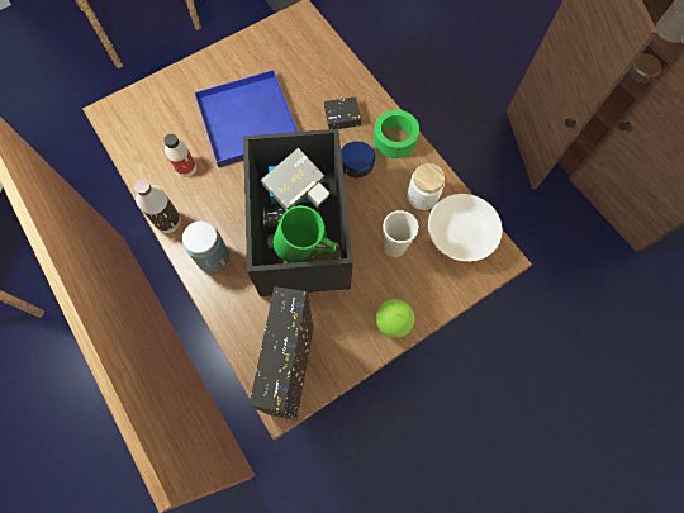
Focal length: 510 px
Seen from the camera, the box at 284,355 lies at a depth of 31 inches.
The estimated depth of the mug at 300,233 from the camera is 41 inches.
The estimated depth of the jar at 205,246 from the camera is 40 inches.
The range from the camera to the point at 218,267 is 44 inches.
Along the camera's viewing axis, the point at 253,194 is 42 inches out.
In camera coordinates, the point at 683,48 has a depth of 52 inches.
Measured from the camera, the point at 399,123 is 49 inches away.
